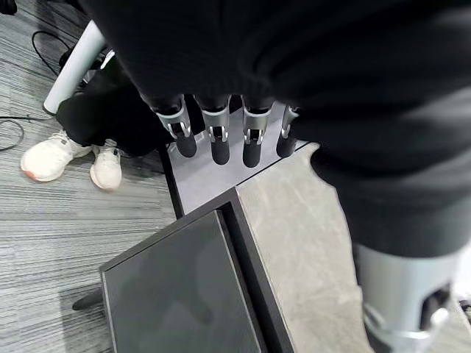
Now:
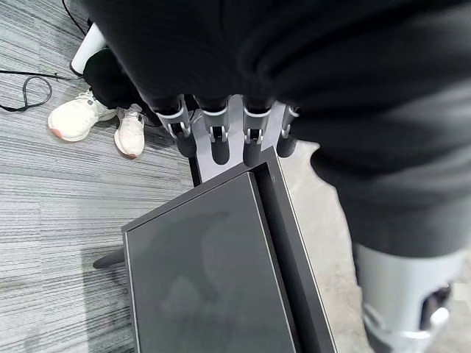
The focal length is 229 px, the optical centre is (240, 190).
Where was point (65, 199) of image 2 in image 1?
[40, 241]
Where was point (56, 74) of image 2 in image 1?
[28, 116]
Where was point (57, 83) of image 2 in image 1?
[30, 124]
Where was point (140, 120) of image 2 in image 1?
[115, 154]
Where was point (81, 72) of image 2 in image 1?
[54, 112]
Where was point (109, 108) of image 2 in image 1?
[83, 146]
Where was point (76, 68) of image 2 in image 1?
[49, 108]
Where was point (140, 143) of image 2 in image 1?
[117, 176]
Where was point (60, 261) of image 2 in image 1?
[38, 306]
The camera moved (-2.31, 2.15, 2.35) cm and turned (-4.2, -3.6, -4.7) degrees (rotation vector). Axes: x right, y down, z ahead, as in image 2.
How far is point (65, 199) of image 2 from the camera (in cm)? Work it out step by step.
In image 1: (40, 241)
Lens distortion: small
Without the rotation = (40, 241) rotated by (4.2, 3.6, 4.7) degrees = (63, 207)
Parallax in y = 207 - 199 = 8 px, too small to triangulate
Estimated depth: about 62.0 cm
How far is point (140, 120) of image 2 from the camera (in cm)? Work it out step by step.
In image 1: (115, 154)
Lens distortion: small
Without the rotation = (115, 154) rotated by (4.2, 3.6, 4.7) degrees = (135, 129)
Parallax in y = 129 - 120 = 9 px, too small to triangulate
Estimated depth: about 82.1 cm
